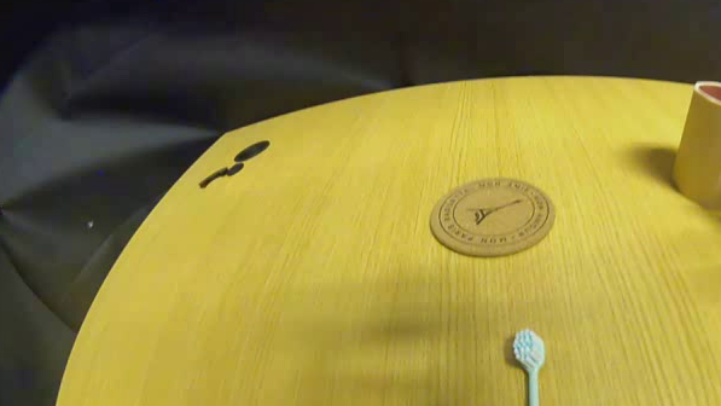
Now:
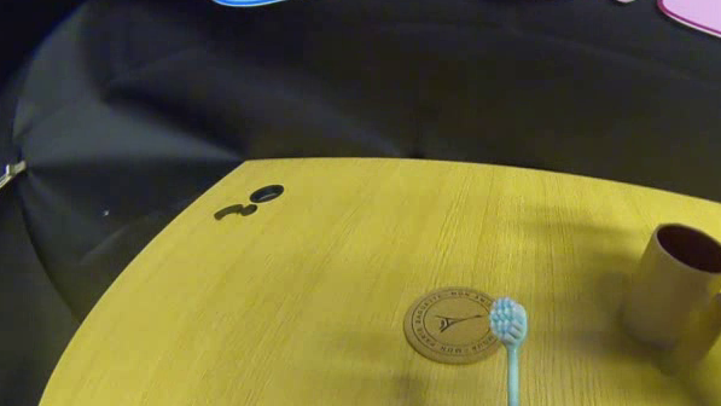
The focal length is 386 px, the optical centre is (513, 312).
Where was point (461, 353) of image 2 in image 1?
[508, 241]
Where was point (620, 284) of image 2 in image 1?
[663, 158]
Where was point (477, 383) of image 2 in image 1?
[534, 272]
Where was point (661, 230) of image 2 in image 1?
[702, 88]
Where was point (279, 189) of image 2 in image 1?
[264, 144]
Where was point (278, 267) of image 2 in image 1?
[275, 208]
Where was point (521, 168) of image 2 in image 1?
[518, 76]
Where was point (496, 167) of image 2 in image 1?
[492, 79]
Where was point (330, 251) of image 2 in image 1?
[330, 180]
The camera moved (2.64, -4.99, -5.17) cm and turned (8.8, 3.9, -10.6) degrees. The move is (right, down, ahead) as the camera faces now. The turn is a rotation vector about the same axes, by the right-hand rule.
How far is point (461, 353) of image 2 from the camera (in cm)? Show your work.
Match in image 1: (508, 241)
Lens distortion: too large to triangulate
Depth ≈ 30.5 cm
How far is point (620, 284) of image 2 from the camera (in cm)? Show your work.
Match in image 1: (663, 158)
Lens distortion: too large to triangulate
Depth ≈ 39.6 cm
